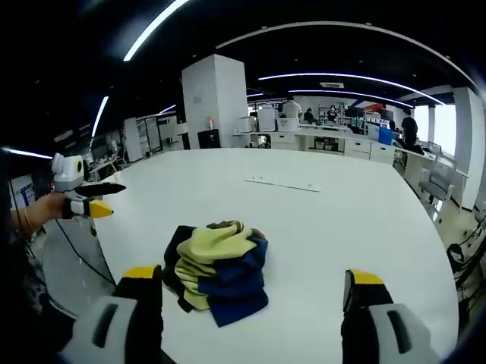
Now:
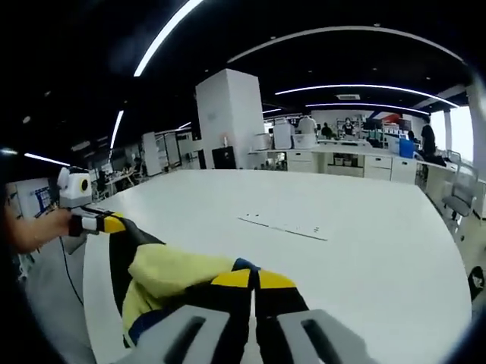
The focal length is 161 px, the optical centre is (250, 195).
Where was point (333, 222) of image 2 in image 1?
[322, 182]
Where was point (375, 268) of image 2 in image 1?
[357, 208]
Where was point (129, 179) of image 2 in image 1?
[112, 165]
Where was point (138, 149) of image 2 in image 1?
[119, 135]
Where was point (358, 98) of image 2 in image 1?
[342, 86]
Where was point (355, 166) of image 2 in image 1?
[335, 150]
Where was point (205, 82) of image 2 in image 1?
[192, 66]
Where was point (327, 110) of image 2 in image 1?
[309, 96]
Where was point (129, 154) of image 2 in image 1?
[110, 141]
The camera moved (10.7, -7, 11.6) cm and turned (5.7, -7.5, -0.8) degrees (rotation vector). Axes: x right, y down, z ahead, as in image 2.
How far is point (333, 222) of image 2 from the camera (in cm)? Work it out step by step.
Match in image 1: (322, 182)
Lens distortion: too large to triangulate
Depth ~ 41.4 cm
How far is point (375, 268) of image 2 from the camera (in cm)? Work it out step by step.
Match in image 1: (357, 208)
Lens distortion: too large to triangulate
Depth ~ 22.4 cm
